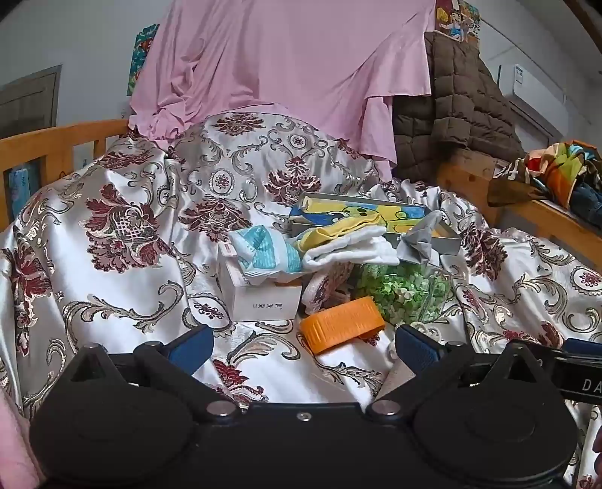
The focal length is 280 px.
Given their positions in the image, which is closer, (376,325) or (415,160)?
(376,325)

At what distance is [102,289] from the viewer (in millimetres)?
221

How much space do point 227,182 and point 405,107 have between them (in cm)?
72.5

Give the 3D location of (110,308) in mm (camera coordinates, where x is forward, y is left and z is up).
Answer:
(198, 167, -43)

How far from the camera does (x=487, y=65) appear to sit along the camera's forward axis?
1.176 meters

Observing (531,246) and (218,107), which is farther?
(218,107)

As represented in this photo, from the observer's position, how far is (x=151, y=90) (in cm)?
93.9

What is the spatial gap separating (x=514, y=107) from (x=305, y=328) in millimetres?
2002

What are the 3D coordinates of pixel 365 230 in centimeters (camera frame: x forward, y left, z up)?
(30.5, -6.8, 3.2)

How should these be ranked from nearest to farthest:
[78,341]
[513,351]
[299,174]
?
[513,351] < [78,341] < [299,174]

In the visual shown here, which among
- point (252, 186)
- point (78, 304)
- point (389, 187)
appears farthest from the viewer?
point (389, 187)

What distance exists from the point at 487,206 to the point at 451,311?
0.476 m

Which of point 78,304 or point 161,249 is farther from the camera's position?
point 161,249

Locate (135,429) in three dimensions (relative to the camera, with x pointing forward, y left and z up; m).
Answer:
(0.044, 0.036, -0.037)

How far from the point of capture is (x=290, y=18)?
3.039ft

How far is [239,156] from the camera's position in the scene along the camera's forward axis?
71.8cm

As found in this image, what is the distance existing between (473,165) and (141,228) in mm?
916

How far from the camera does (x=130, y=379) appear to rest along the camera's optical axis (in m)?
0.078

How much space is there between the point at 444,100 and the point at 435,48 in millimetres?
255

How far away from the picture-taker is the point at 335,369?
27.1 centimetres

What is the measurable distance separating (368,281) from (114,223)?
339mm

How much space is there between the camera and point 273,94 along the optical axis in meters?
1.039

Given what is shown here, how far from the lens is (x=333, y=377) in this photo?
0.257 meters
